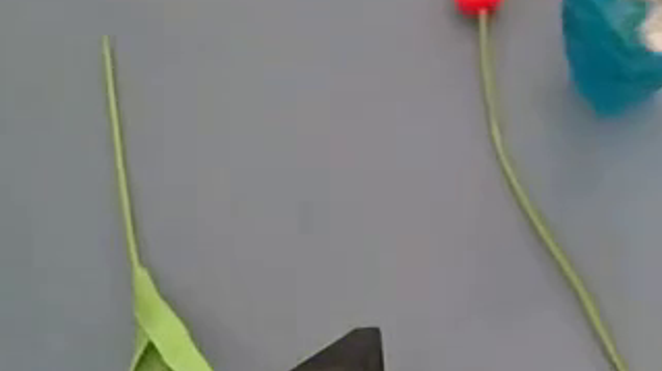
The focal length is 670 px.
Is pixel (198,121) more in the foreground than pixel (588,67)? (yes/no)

no

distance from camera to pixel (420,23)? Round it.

0.47 m

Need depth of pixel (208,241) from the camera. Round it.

0.42 m

